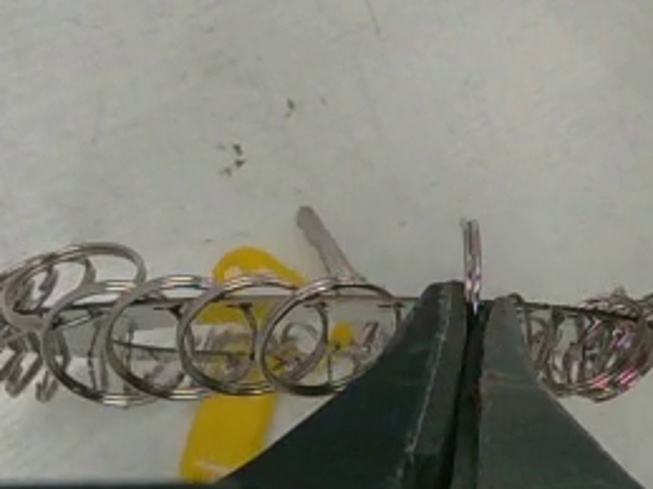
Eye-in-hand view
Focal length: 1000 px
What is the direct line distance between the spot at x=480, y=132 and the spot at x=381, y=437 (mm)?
269mm.
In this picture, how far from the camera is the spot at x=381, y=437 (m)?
0.091m.
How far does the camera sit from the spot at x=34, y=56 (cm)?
32.6cm.
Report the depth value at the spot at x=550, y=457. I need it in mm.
84mm.
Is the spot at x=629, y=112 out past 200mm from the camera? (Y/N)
Y.
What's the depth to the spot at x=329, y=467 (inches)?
3.3in.
